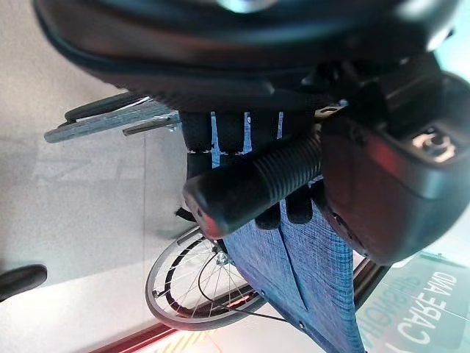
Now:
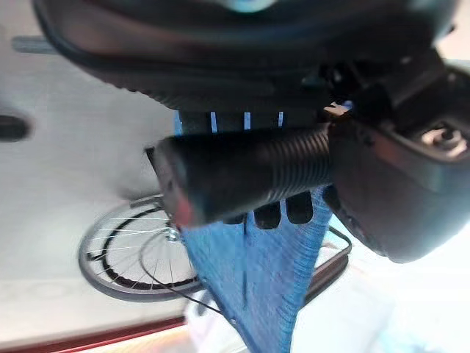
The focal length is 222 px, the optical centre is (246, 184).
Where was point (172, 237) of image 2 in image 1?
[222, 261]
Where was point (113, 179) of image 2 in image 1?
[154, 225]
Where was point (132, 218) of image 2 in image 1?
[182, 254]
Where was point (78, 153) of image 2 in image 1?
[120, 212]
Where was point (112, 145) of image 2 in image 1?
[146, 197]
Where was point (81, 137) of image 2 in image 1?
[119, 198]
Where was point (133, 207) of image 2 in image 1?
[180, 243]
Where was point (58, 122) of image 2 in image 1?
[97, 191]
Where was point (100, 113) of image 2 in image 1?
[129, 172]
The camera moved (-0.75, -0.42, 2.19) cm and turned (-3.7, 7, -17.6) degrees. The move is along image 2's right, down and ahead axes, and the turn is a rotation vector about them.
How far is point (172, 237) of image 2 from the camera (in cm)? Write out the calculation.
Same point in image 1: (222, 261)
Lens distortion: small
Corrected for the turn = (222, 261) rotated by (3.7, -7, 17.6) degrees = (175, 232)
Disparity in y = 232 - 237 = -5 px, too small to triangulate
Depth by eye ≈ 69.6 cm
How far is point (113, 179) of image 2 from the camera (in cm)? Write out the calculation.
Same point in image 1: (154, 225)
Lens distortion: small
Corrected for the turn = (154, 225) rotated by (3.7, -7, 17.6) degrees = (115, 177)
Disparity in x = 115 - 113 = 2 px, too small to triangulate
Depth by eye ≈ 79.0 cm
